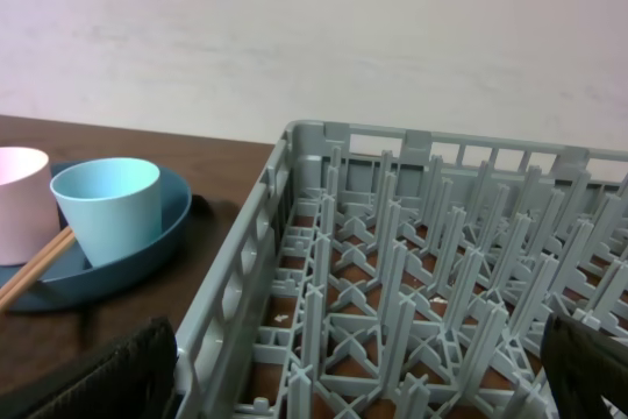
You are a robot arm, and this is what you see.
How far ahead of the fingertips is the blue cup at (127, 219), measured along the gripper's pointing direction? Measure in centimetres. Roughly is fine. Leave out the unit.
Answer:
19
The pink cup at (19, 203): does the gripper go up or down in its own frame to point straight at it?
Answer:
down
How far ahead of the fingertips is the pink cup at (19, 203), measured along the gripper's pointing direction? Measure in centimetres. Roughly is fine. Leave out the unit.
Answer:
19
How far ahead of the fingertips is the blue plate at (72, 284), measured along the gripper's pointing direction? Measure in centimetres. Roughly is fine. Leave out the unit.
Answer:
15
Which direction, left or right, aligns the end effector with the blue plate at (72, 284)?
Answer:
left
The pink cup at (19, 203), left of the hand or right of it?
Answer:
left
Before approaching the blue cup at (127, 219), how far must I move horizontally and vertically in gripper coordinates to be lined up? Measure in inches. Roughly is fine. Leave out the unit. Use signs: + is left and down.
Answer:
(7, 2)
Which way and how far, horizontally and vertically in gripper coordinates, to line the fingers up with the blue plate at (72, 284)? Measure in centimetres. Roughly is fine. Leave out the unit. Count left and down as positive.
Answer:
(20, 9)
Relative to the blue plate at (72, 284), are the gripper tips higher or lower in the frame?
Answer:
lower
